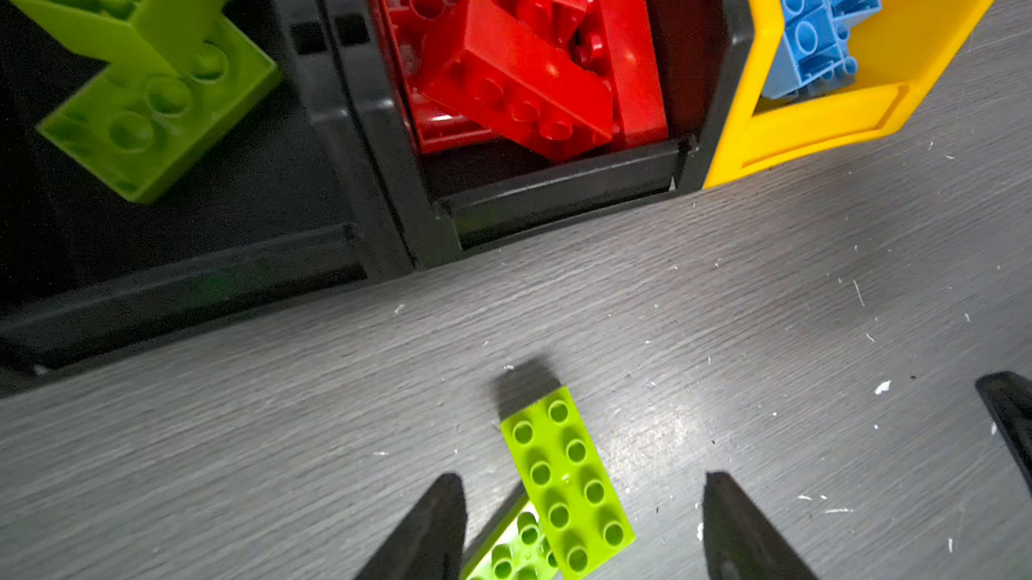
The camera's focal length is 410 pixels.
**If you start at the lime green lego at pixel (566, 481) and move toward the green brick at pixel (509, 571) in the picture, do you go down or up?**
down

**Is the lime green lego at pixel (566, 481) skinnier than 7cm?**
yes

